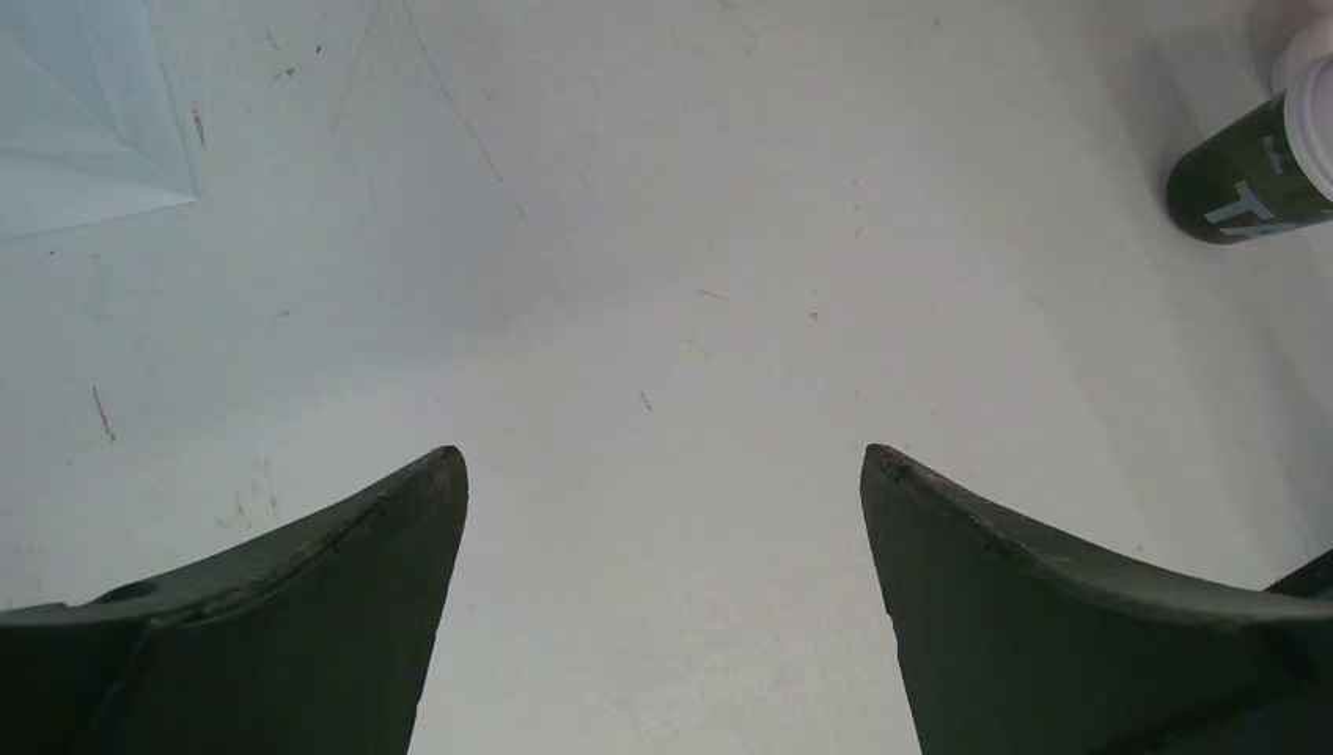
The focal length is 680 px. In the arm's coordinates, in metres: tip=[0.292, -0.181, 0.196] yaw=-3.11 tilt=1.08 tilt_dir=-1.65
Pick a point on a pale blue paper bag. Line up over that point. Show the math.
Pale blue paper bag: pixel (79, 134)
Spot straight below the gripper: (589, 488)
Offset right in the image ≈ -0.198 m
Offset up in the image ≈ 0.128 m
Image right, in the arm's axes = (cos(yaw), sin(yaw)) = (cos(-3.11), sin(-3.11)) = (-1.000, -0.032)
Image up, in the arm's axes = (-sin(yaw), cos(yaw)) = (0.032, -1.000)
Move = offset right · image right + offset up · image up = -0.198 · (-1.000, -0.032) + 0.128 · (0.032, -1.000) = (0.202, -0.122) m
New position = tip + move = (0.292, -0.181) + (0.202, -0.122) = (0.494, -0.303) m
Distance to move = √(0.202² + (-0.122)²) = 0.236 m
Lined up before the move (within 0.02 m)? 0.236 ≥ 0.02, so no
